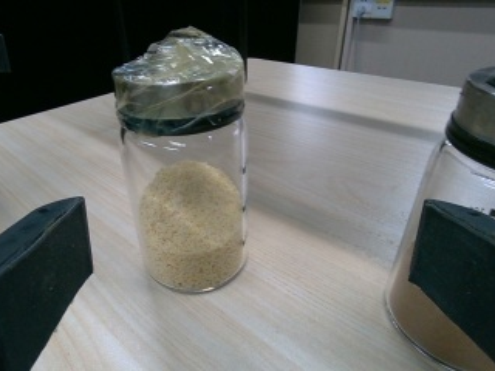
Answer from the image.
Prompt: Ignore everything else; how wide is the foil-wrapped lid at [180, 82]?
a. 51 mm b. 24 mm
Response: a

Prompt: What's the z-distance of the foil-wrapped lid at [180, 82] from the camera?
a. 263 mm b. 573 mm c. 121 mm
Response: c

